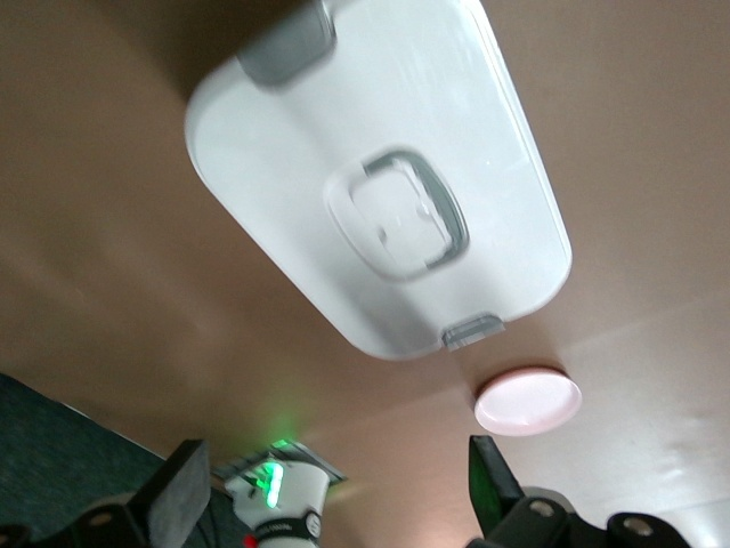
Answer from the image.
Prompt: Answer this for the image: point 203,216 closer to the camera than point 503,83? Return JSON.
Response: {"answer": false}

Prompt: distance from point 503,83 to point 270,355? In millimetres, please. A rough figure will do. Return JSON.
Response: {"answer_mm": 531}

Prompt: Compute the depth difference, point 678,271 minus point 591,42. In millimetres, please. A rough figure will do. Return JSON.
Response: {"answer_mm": 187}

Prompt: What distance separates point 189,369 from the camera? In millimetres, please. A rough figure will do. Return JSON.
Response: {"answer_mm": 718}

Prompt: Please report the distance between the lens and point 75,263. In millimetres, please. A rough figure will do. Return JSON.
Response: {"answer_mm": 580}

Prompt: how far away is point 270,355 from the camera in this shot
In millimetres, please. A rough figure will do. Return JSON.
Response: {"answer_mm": 698}

